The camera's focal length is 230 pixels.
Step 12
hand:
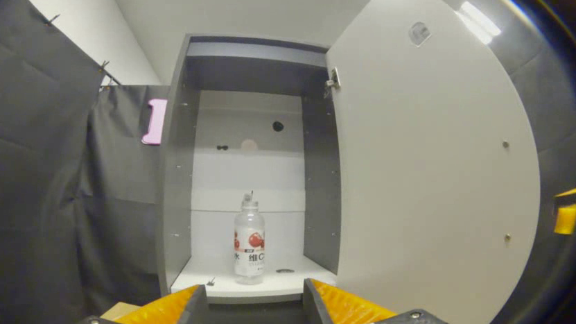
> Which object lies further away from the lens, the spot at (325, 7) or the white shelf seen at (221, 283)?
the spot at (325, 7)
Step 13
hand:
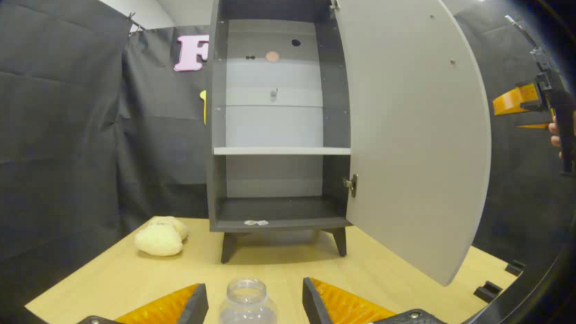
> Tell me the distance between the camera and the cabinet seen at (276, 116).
81.6 centimetres
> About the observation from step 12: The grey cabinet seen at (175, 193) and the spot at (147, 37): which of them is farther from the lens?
the spot at (147, 37)
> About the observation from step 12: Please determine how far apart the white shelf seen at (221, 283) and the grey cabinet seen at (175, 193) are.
25.5 centimetres
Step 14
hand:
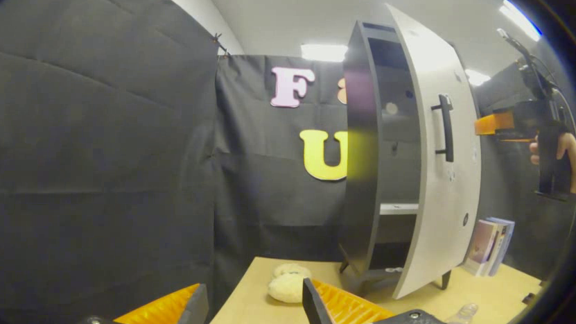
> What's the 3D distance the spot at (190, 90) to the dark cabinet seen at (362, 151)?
93.6 centimetres
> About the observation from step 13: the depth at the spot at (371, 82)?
45.7 centimetres
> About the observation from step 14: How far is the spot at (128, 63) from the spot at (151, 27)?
30.3 centimetres
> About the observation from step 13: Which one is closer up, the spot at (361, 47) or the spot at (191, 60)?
the spot at (361, 47)
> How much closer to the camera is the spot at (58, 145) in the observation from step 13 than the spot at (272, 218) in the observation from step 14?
57.5 centimetres
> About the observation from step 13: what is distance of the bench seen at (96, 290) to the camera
27.5 centimetres
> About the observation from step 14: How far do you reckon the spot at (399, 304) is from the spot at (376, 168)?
51.0 centimetres
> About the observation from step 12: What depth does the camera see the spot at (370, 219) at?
36.6 centimetres
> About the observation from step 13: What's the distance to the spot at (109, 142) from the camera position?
91.8 centimetres
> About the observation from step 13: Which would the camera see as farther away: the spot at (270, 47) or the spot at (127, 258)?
the spot at (270, 47)
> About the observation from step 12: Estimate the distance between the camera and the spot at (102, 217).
77.3 centimetres
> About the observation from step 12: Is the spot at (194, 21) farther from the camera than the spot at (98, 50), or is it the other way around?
the spot at (194, 21)
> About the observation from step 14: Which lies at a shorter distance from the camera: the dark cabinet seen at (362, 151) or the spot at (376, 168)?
the spot at (376, 168)
